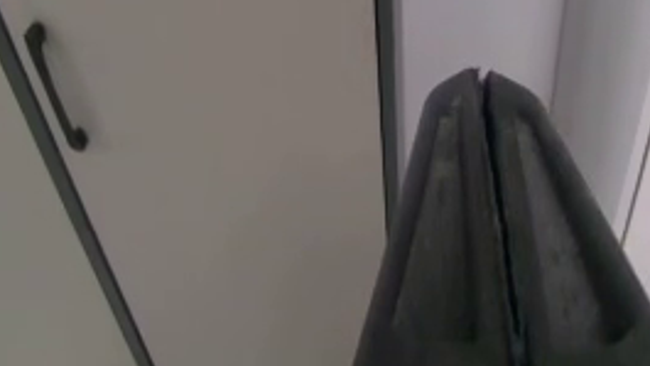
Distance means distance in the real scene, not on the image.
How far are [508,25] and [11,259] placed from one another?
1.585 ft

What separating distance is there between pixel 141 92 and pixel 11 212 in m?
0.165

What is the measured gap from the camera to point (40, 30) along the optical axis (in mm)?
498

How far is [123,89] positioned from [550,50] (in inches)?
17.22

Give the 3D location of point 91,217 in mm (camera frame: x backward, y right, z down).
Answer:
(-618, -170, 25)

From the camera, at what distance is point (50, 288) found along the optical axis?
0.684 meters

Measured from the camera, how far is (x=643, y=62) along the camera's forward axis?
19.56 inches

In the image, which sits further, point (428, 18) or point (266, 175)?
point (428, 18)

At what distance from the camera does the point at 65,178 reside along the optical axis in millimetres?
590

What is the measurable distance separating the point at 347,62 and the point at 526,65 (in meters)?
0.350

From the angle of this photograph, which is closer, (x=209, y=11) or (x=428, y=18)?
(x=209, y=11)

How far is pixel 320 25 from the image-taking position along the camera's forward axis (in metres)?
0.484

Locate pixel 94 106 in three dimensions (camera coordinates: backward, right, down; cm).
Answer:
(-54.1, -14.9, -5.0)

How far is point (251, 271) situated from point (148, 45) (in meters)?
0.223

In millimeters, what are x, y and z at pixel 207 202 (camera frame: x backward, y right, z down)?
(-600, -84, 14)

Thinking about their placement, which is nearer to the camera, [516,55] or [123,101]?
[123,101]

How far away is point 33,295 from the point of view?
69.1 cm

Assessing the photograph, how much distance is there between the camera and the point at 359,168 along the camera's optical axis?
1.861 ft

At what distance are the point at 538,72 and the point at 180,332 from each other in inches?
16.80

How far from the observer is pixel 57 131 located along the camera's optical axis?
0.561 m

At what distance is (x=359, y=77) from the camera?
510mm
